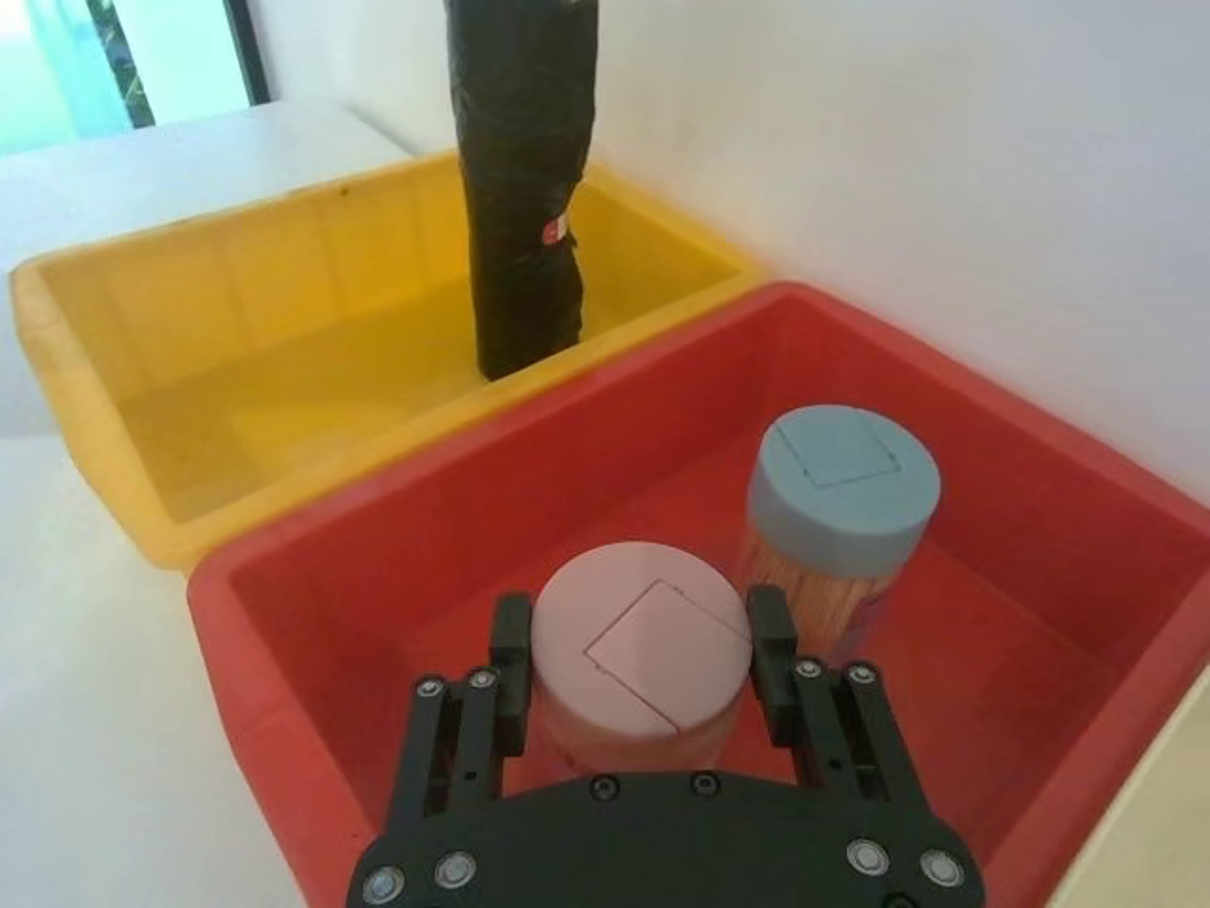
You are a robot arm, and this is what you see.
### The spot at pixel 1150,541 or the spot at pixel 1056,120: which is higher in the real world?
The spot at pixel 1056,120

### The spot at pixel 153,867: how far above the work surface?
Around 0.0 cm

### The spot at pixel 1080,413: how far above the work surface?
Around 6.3 cm

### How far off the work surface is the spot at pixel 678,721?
Around 9.3 cm

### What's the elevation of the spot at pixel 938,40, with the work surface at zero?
Around 15.5 cm

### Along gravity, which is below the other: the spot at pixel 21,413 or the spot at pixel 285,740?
The spot at pixel 21,413

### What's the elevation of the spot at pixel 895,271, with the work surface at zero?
Around 7.8 cm

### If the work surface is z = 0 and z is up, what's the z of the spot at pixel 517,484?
Around 4.5 cm

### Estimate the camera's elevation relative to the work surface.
Around 22.6 cm

